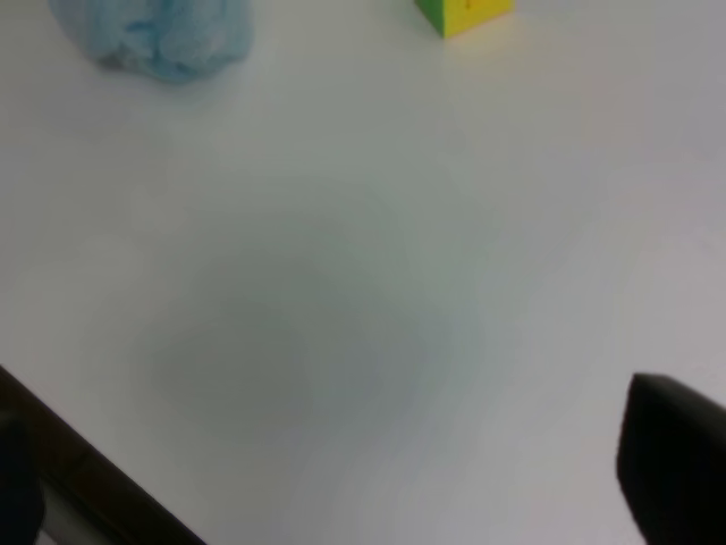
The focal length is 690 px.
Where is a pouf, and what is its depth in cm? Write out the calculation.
Pixel: (153, 34)
Edges: (70, 42), (251, 42)
Apparent span = 251 - 70 = 181 px
True span ≈ 11.3 cm
Depth = focal length * true span / apparent span = 690 * 11.3 / 181 = 43.1 cm
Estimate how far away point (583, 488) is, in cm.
34.1
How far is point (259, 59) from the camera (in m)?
0.452
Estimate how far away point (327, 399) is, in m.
0.361
